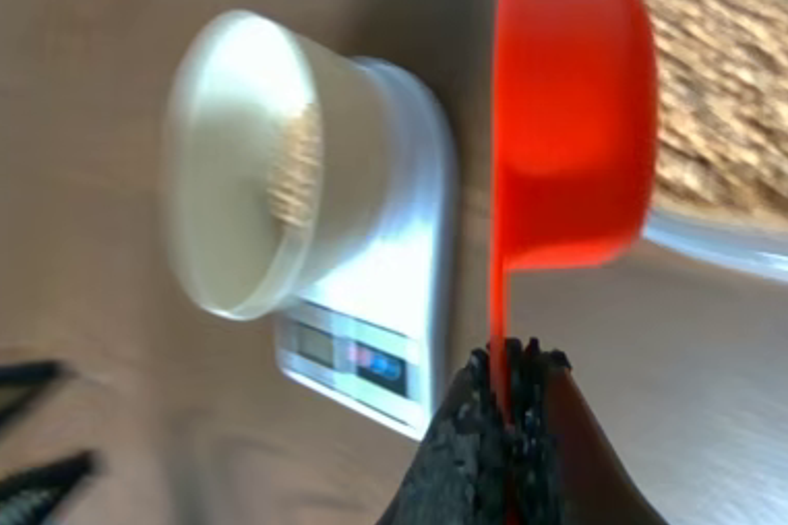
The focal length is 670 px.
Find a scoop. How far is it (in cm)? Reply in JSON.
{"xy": [573, 50], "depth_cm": 9.6}
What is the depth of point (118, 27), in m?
0.824
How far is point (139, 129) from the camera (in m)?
0.754
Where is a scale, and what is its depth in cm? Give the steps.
Pixel: (362, 333)
Edges: (344, 403), (436, 107)
Apparent size = sqrt((436 - 344)**2 + (403 - 107)**2) = 310 px
Physical size ~ 20.1 cm
Depth = focal length * physical size / apparent size = 670 * 20.1 / 310 = 43.4 cm
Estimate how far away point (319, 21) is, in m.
0.507
